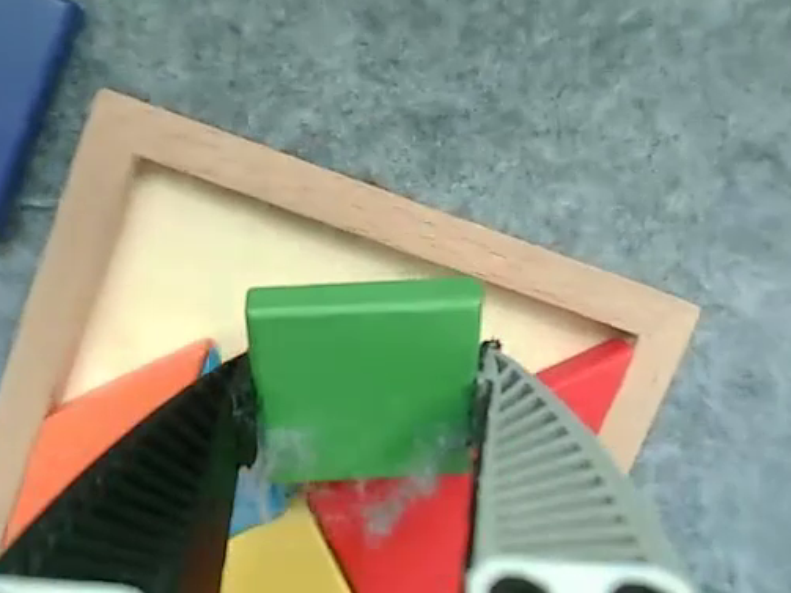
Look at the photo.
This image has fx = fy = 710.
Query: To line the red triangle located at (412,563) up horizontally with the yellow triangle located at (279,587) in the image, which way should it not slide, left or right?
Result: right
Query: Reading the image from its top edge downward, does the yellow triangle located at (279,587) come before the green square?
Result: no
